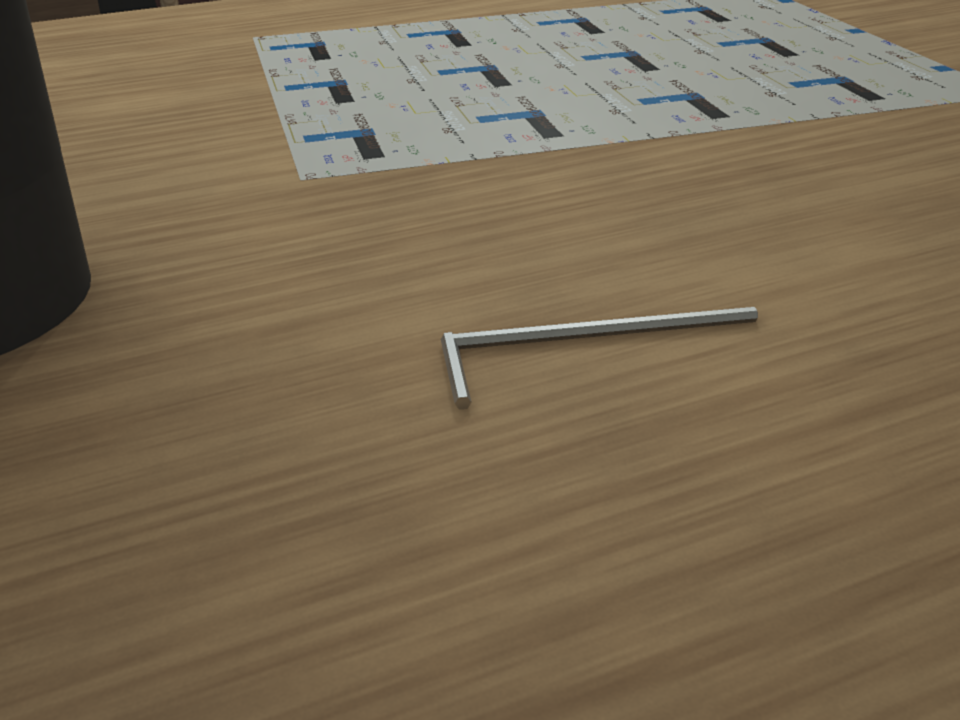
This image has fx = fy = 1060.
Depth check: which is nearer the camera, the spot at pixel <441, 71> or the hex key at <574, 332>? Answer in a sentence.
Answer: That's the hex key at <574, 332>.
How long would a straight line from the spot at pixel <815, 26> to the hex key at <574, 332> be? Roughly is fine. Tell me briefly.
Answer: Looks like 0.35 meters.
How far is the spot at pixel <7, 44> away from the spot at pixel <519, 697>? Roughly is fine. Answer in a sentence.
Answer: They're about 0.20 meters apart.
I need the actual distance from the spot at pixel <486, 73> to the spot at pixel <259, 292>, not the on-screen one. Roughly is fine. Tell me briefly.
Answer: 0.22 meters
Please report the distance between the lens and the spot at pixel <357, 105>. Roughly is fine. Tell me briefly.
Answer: 0.45 meters.
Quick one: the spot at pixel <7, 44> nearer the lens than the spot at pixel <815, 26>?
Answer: yes
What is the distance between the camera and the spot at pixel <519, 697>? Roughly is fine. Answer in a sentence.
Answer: I'd estimate 0.18 meters.
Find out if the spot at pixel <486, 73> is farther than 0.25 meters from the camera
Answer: yes
